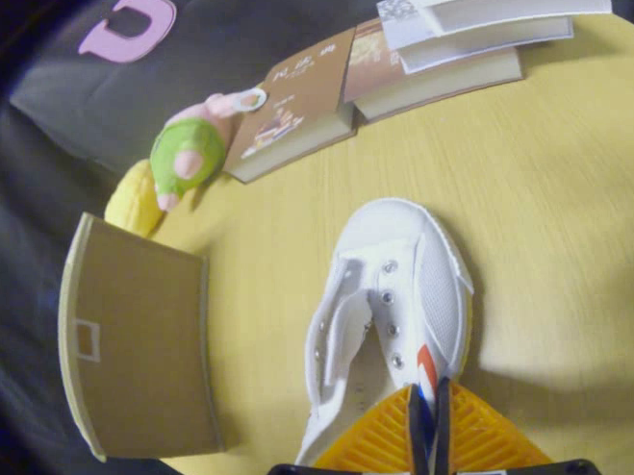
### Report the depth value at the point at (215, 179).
464 mm.

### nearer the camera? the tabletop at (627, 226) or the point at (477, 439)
The point at (477, 439).

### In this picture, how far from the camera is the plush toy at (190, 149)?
390 mm.

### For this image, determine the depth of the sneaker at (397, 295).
167 mm.

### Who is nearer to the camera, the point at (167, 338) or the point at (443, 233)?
The point at (443, 233).

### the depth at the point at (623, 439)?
72 mm.

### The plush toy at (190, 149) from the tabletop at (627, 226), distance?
463 mm.

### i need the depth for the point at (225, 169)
373 mm.

